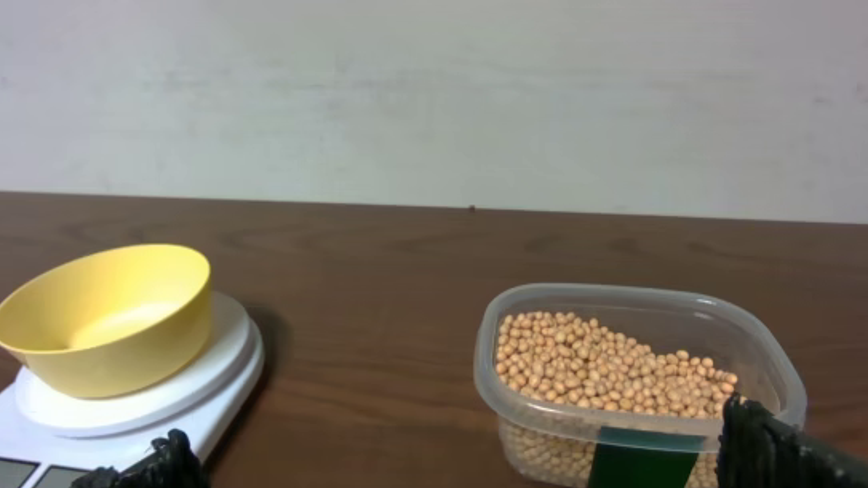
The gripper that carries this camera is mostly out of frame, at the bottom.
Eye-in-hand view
Query: Is the scale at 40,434 right of the gripper or left of it? Tell me briefly.
Result: Pretty sure it's left.
Query: What's the along-axis gap between the gripper tips and the bowl at 101,325? A rough figure will do. Tell me briefly.
Result: Approximately 233 millimetres.
Query: Gripper needs to go left or right to reach the bowl at 101,325? Tell me briefly.
Result: For the bowl at 101,325, it's left.
Query: Give the depth of the scale relative to the camera. A rough figure will do. Tell me briefly.
Result: Depth: 297 millimetres.
